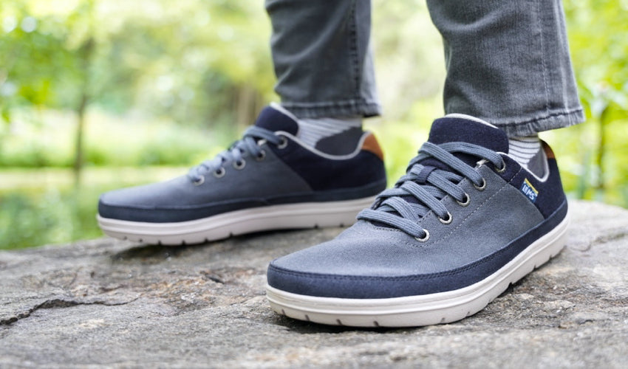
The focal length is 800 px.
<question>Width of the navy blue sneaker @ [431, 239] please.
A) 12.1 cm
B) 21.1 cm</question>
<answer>A</answer>
